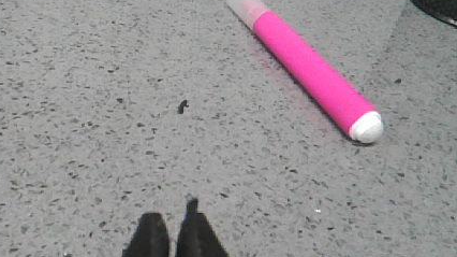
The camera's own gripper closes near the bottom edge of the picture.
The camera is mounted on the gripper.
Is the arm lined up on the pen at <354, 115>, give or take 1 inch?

No.

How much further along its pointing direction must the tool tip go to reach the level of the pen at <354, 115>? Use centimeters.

Roughly 11.1 centimeters.

